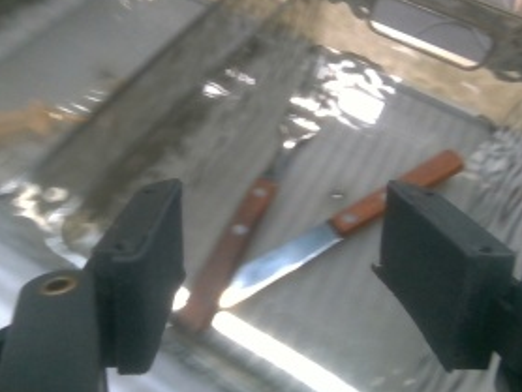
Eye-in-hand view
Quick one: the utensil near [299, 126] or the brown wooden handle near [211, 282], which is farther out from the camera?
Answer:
utensil
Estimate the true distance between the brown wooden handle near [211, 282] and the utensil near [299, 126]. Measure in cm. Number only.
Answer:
13
